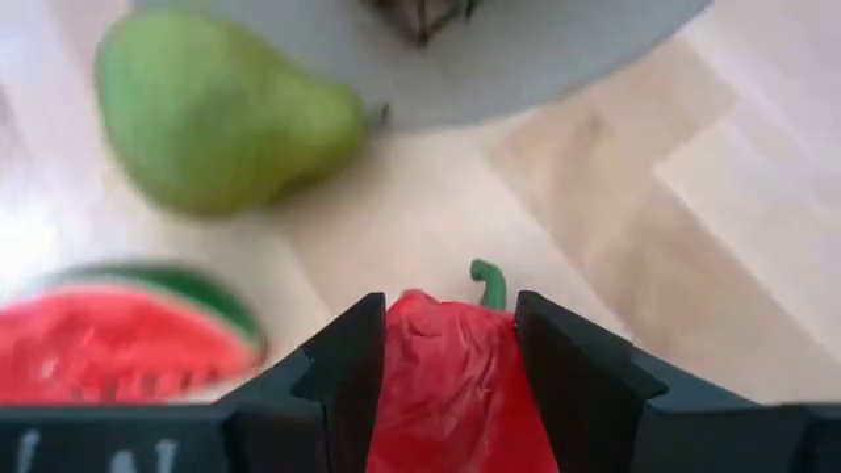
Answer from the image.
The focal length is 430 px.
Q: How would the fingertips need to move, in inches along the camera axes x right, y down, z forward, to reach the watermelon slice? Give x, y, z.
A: (-5.0, 0.8, 2.3)
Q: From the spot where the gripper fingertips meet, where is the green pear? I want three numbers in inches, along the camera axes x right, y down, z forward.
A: (-2.9, -2.2, 1.3)
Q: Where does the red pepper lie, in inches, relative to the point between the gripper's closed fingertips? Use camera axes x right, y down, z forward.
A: (-0.1, 1.2, -0.1)
